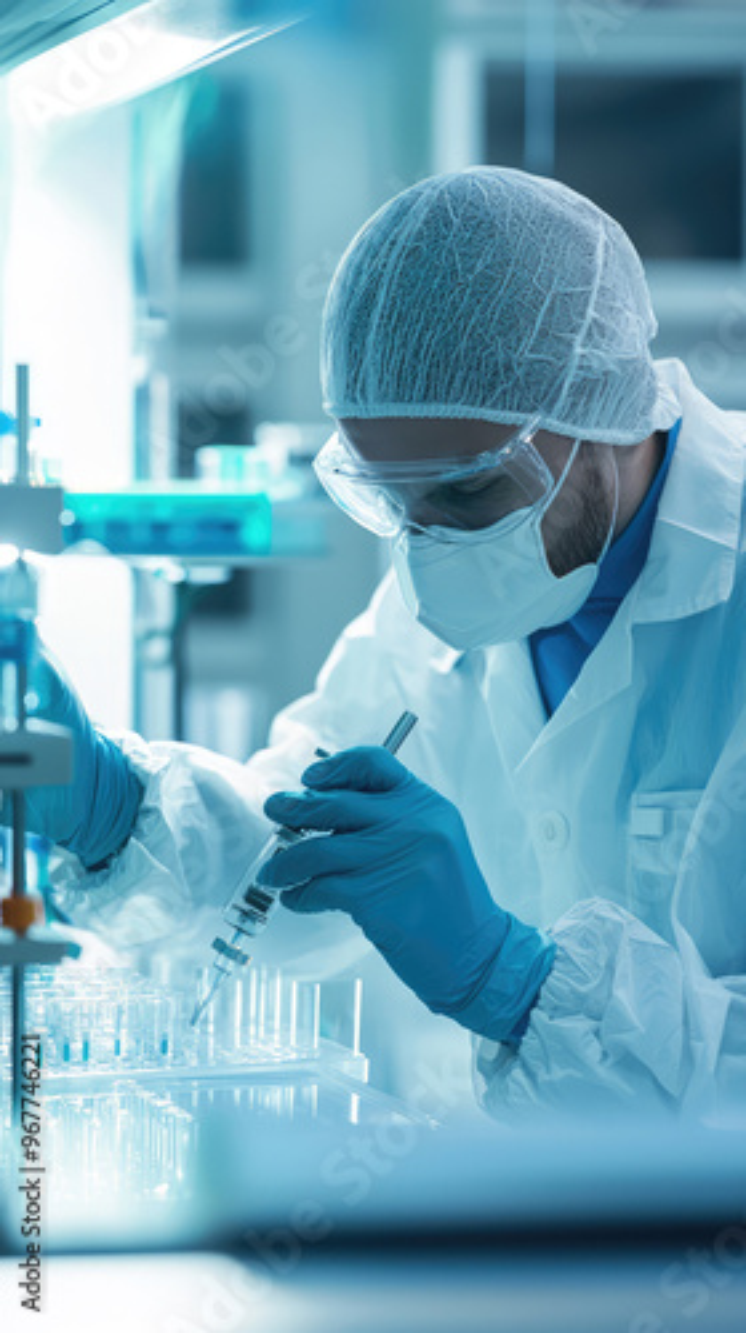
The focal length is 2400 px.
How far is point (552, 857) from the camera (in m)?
1.58
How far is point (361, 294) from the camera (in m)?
1.46
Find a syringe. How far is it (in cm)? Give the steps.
Location: (265, 897)
Endpoints: (193, 1025), (403, 713)
Span in the image = sqrt((403 - 193)**2 + (1025 - 713)**2) = 376 px
True span ~ 22.2 cm
Distance from the camera = focal length * true span / span in the image = 2400 * 22.2 / 376 = 141.7 cm
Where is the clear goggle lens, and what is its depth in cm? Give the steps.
Location: (435, 486)
Endpoints: (326, 489), (552, 481)
Span in the image = sqrt((552 - 326)**2 + (489 - 481)**2) = 226 px
True span ~ 13.8 cm
Distance from the camera = focal length * true span / span in the image = 2400 * 13.8 / 226 = 146.5 cm
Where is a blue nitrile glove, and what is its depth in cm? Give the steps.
Location: (408, 889)
Endpoints: (305, 774), (526, 1014)
Span in the image = sqrt((526 - 305)**2 + (1014 - 774)**2) = 326 px
True span ~ 18.5 cm
Distance from the camera = focal length * true span / span in the image = 2400 * 18.5 / 326 = 136.2 cm
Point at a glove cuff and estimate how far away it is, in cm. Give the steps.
Location: (507, 985)
Endpoints: (478, 1035), (539, 931)
Span in the image = sqrt((539 - 478)**2 + (1035 - 931)**2) = 121 px
True span ~ 6.8 cm
Distance from the camera = focal length * true span / span in the image = 2400 * 6.8 / 121 = 134.9 cm
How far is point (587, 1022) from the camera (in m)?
1.35
